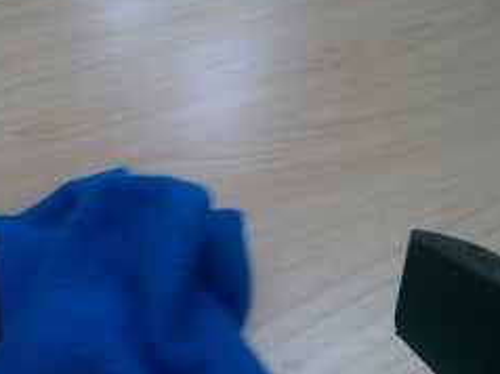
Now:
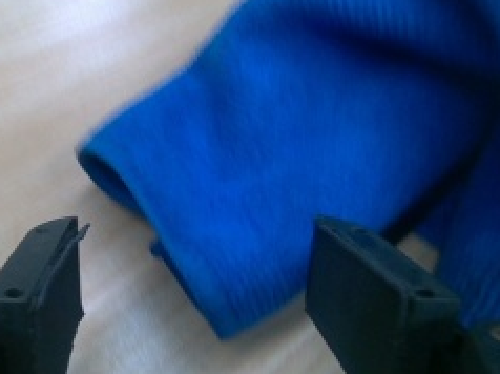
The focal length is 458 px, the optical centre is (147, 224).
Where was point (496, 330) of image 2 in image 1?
on the gripper
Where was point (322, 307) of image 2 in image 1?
on the gripper
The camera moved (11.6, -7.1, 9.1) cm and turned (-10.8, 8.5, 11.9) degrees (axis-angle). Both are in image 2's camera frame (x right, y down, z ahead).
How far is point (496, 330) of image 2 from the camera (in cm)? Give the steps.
Same point in image 1: it moves with the camera, so can't triangulate
Depth by eye ~ 6.5 cm
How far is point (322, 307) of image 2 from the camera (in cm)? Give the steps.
Same point in image 1: it moves with the camera, so can't triangulate
Depth by eye ~ 9.3 cm
